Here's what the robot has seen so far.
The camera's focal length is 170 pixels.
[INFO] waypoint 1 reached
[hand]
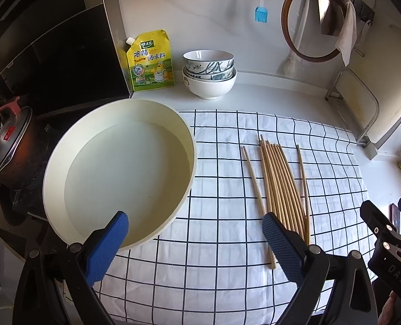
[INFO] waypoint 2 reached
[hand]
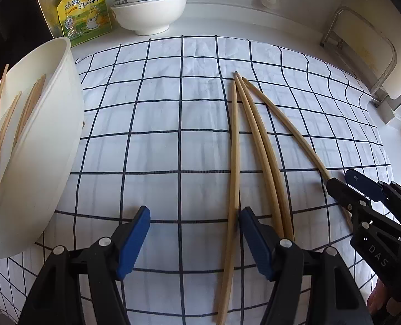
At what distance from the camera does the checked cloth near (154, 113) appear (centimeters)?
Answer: 15.7 centimeters.
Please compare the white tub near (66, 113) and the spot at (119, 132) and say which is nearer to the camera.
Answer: The white tub near (66, 113).
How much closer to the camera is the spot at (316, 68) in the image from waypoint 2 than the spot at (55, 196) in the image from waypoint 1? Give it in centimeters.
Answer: 3.6 centimeters.
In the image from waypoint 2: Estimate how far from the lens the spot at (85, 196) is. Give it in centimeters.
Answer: 12.1 centimeters.
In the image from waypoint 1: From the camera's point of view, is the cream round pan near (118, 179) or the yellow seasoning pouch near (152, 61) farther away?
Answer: The yellow seasoning pouch.
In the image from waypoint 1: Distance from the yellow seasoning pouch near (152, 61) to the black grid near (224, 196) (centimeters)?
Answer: 40.0 centimeters.
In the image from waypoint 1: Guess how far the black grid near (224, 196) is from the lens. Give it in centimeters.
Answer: 28.6 centimeters.
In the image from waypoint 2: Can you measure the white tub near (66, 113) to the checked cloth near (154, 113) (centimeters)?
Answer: 8.5 centimeters.
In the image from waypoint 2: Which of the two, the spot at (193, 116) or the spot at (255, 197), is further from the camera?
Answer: The spot at (193, 116).
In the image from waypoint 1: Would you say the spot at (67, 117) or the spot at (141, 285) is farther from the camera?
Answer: The spot at (67, 117).
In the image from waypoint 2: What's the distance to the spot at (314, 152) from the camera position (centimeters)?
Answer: 14.8 centimeters.
